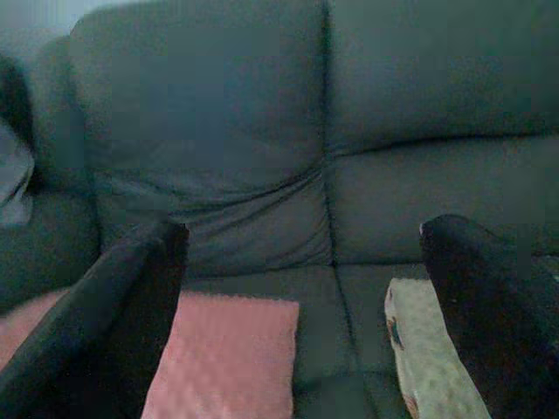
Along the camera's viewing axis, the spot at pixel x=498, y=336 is 6.8 centimeters out.
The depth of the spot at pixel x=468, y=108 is 65.2 centimeters.
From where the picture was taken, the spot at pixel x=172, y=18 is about 62.3 centimeters away.
